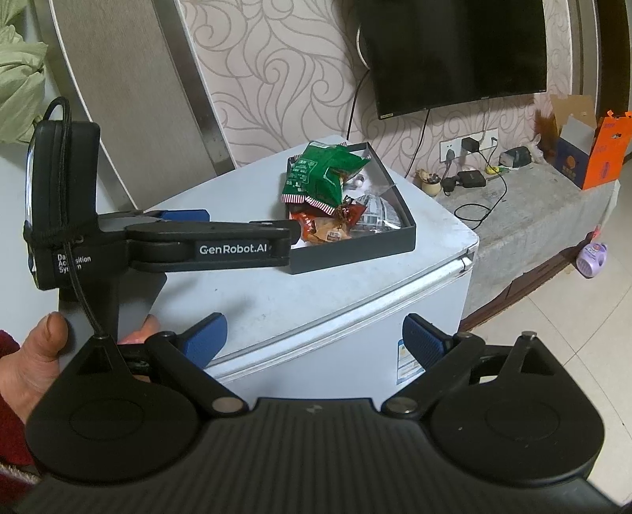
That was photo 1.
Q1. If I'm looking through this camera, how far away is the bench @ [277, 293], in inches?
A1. 15.1 inches

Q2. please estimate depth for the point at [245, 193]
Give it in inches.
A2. 24.0 inches

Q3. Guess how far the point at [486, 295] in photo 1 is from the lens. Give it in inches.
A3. 37.9 inches

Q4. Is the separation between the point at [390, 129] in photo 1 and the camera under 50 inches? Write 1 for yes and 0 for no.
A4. 1

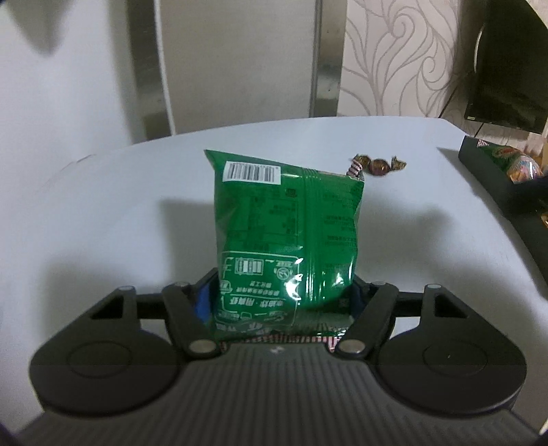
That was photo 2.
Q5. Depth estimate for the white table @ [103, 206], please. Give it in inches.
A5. 9.5 inches

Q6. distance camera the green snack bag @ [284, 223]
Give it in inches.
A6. 4.9 inches

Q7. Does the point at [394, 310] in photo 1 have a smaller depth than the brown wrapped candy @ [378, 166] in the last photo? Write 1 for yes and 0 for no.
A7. 0

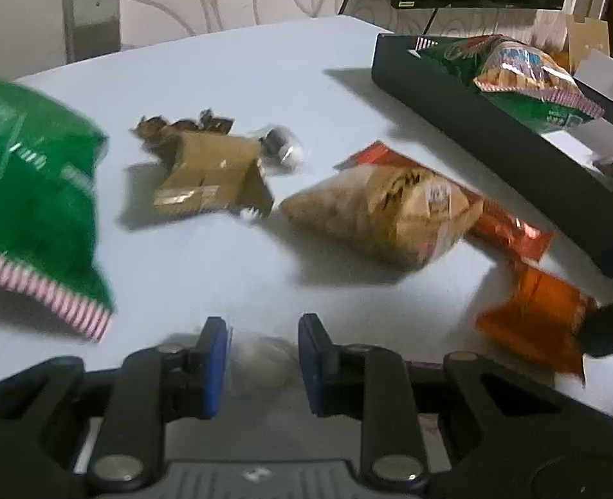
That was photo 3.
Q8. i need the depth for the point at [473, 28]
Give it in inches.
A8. 40.4 inches

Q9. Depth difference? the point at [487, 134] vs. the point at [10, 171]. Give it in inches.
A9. 6.3 inches

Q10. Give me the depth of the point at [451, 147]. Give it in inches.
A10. 12.6 inches

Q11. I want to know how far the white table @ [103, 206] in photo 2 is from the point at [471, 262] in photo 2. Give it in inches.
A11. 15.6 inches

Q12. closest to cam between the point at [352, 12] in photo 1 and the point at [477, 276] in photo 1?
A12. The point at [352, 12] in photo 1

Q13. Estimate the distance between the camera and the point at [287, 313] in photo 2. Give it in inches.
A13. 4.3 inches

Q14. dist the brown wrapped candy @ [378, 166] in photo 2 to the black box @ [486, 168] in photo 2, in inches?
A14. 7.4 inches

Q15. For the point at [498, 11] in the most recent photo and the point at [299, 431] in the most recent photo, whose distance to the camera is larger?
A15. The point at [498, 11] in the most recent photo

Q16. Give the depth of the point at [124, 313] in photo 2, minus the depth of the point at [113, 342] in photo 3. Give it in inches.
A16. -3.8 inches

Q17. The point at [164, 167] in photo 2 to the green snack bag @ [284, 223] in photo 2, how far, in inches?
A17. 9.3 inches

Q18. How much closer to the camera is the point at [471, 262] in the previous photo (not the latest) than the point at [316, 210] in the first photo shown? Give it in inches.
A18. 9.9 inches

